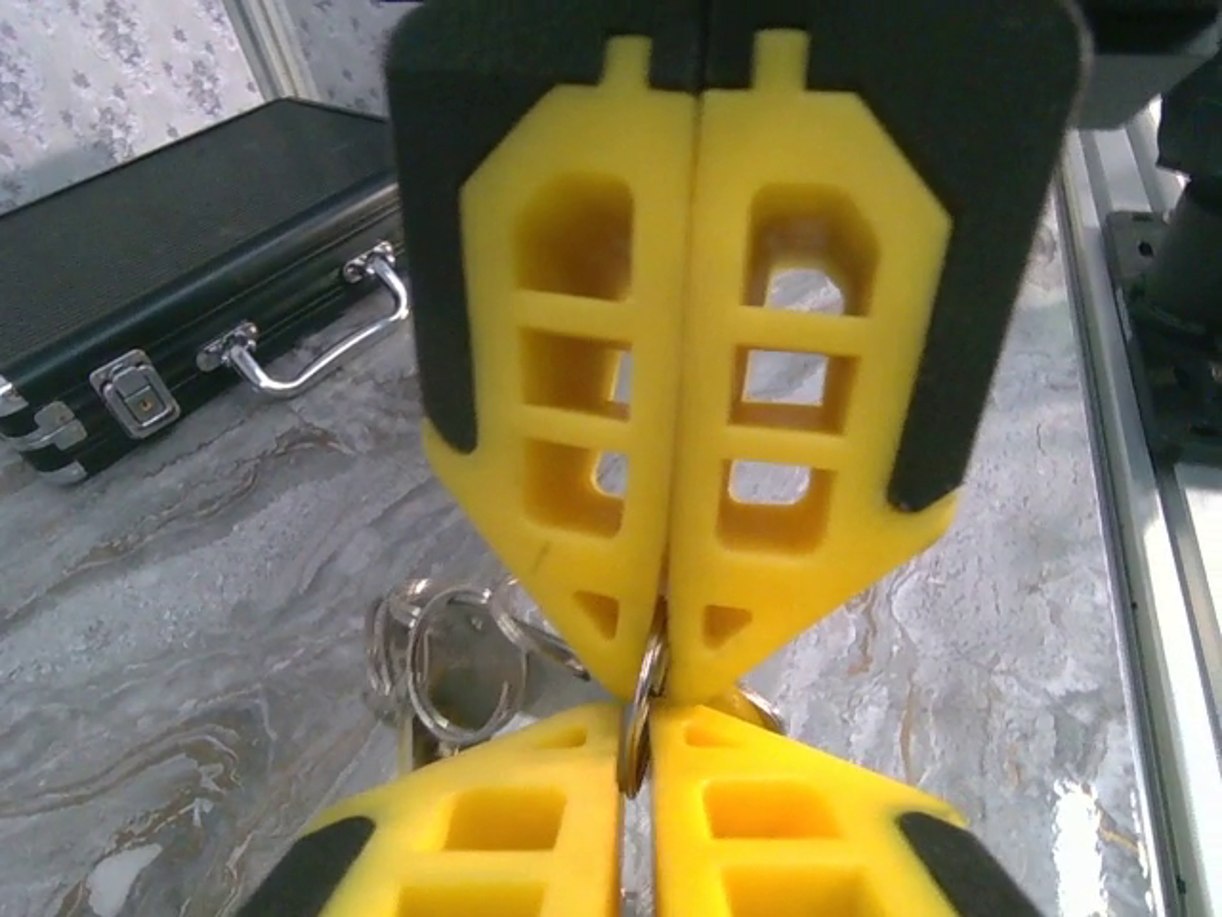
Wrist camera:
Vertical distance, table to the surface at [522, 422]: 18.9 cm
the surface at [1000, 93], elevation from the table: 21.6 cm
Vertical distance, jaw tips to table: 14.8 cm
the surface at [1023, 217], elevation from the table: 20.8 cm
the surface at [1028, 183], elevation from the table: 21.0 cm
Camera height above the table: 23.8 cm
